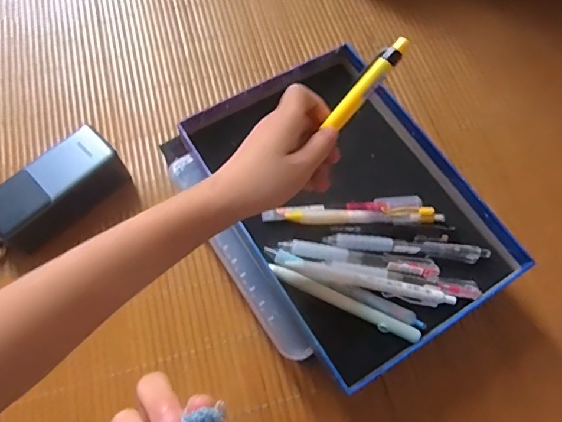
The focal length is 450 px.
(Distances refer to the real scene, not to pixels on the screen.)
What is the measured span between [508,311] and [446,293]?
0.102 metres

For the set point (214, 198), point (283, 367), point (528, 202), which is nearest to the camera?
point (214, 198)

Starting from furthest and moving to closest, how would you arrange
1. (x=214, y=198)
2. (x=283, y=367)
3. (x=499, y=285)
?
(x=283, y=367), (x=499, y=285), (x=214, y=198)

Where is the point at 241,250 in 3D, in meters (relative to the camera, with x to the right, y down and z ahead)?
(-0.034, 0.034, 0.392)

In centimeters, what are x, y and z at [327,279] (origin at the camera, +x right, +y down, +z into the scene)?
(3.7, 5.5, 36.1)

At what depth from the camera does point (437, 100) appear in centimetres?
52.8

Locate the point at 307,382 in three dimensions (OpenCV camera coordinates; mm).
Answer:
(23, 149, 396)

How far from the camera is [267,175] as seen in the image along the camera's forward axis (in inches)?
10.81

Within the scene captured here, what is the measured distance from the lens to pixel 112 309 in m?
0.265

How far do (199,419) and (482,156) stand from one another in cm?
43.2

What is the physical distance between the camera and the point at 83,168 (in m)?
0.431

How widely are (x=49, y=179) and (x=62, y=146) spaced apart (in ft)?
0.121

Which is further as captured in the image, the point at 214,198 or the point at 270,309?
the point at 270,309

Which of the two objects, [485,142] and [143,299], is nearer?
[143,299]

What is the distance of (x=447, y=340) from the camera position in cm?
42.0

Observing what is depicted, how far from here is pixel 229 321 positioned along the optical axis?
0.421 m

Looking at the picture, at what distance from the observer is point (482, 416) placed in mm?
395

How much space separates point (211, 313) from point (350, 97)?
0.235m

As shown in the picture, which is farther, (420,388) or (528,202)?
(528,202)

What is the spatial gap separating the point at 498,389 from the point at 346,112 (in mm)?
286

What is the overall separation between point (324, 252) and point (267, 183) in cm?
12.4

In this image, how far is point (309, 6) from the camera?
0.583 m

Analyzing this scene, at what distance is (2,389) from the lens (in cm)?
23.0
